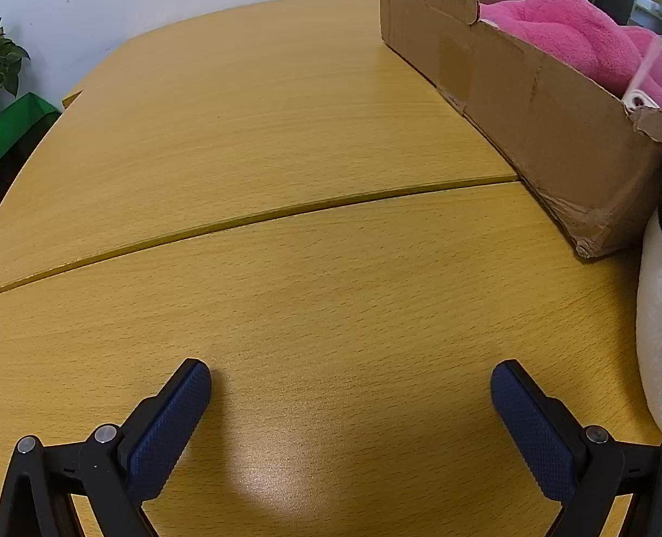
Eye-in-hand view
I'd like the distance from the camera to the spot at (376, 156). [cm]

~18.4 centimetres

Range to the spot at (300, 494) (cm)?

~9.0 centimetres

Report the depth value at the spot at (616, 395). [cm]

~9.4 centimetres

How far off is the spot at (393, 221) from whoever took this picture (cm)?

~15.4 centimetres

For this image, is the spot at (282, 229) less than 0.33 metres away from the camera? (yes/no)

yes

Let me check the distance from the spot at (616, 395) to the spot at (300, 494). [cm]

~13.1 centimetres

